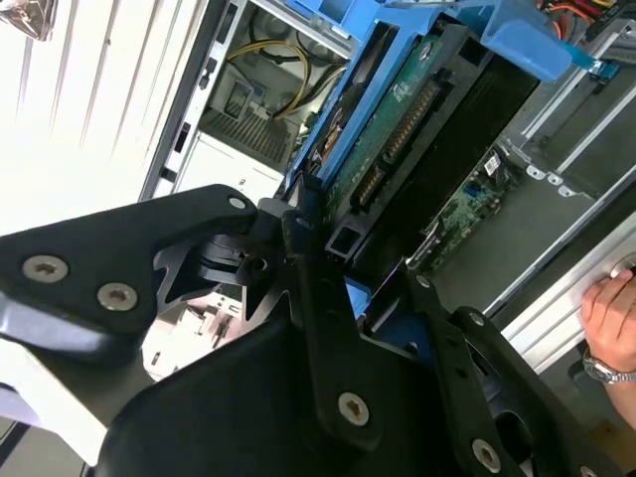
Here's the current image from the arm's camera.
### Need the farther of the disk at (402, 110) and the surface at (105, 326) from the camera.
The disk at (402, 110) is deeper.

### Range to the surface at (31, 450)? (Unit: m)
1.328 m, roughly.

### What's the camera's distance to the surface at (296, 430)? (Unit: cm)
I'd estimate 6.5 cm.

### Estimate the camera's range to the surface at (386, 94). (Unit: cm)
Roughly 13.5 cm from the viewpoint.

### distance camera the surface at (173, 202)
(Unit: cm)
Approximately 10.0 cm.

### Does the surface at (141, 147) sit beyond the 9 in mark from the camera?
yes

